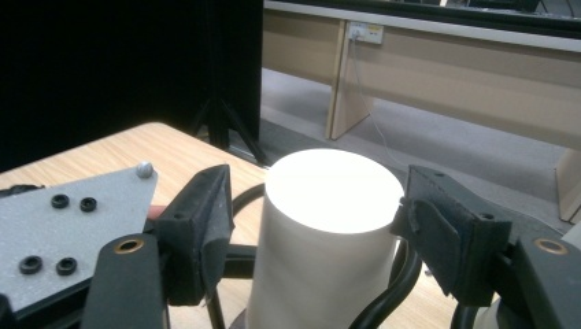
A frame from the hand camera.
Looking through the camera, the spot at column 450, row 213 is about 75 millimeters away.
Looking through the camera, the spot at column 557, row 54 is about 1082 millimeters away.
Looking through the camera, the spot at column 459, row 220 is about 72 millimeters away.
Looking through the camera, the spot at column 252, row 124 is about 1595 millimeters away.
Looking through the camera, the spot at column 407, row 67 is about 1441 millimeters away.
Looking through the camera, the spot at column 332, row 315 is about 103 millimeters away.
